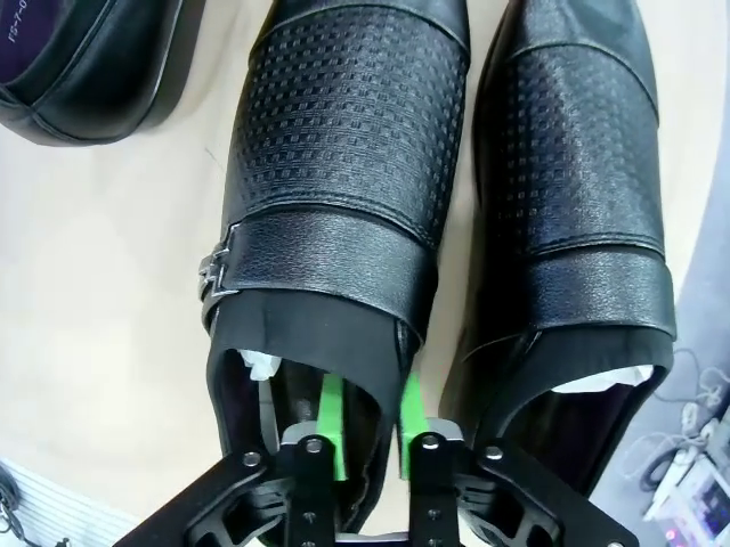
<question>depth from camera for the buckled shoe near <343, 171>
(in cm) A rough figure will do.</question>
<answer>11 cm or so.</answer>
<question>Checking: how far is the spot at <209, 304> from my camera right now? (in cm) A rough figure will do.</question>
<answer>Approximately 11 cm.</answer>
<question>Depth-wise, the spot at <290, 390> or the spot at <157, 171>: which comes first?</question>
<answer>Closer: the spot at <290, 390></answer>
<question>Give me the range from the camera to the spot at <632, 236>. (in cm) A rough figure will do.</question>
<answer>About 11 cm from the camera.</answer>
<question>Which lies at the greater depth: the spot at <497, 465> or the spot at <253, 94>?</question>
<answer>The spot at <253, 94>, by depth.</answer>
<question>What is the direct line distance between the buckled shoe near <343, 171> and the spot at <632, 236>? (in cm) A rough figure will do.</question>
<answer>Around 9 cm.</answer>
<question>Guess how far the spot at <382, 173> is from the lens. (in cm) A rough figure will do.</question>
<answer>11 cm or so.</answer>
